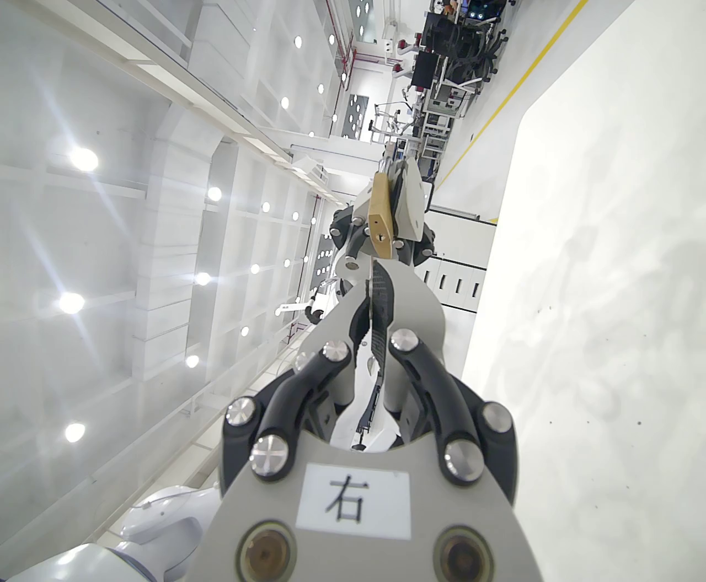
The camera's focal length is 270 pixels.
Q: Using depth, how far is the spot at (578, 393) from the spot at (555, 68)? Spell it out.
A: two hundred fifty-three centimetres
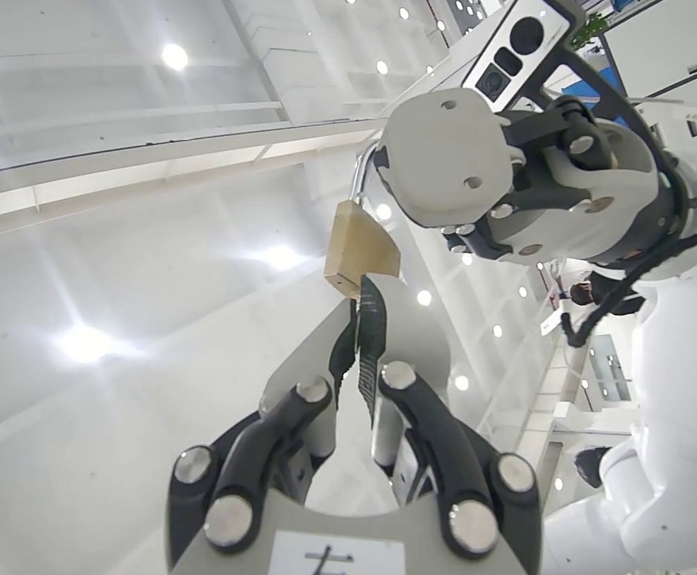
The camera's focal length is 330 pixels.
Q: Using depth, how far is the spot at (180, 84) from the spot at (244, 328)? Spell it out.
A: two hundred forty-five centimetres
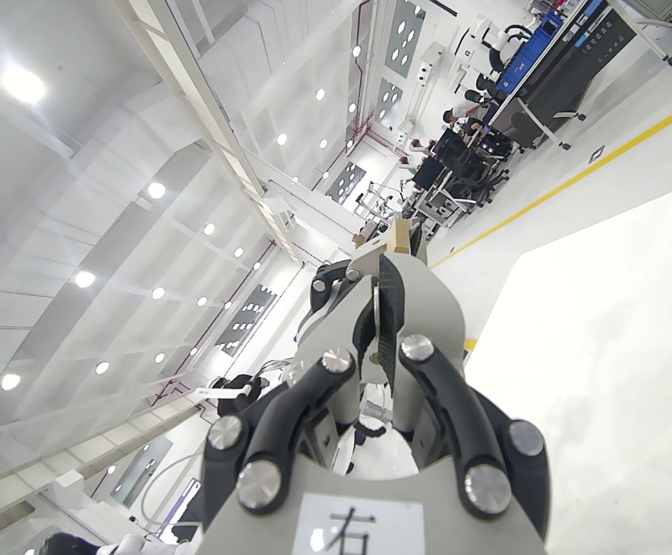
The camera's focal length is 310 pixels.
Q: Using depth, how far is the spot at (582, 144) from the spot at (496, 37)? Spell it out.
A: one hundred eighty-seven centimetres
